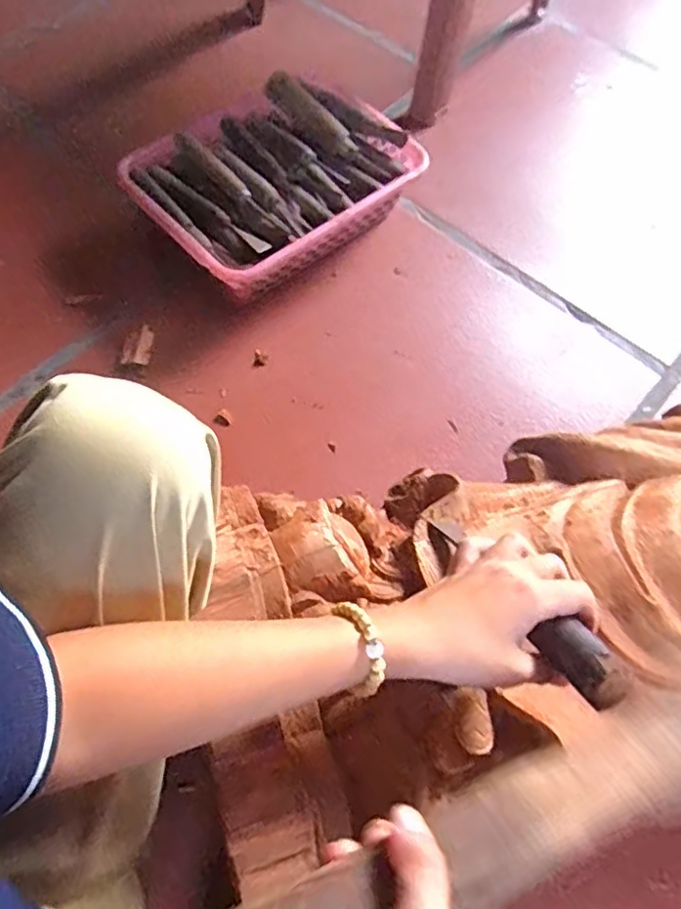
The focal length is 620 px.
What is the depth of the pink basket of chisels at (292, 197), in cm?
74.3
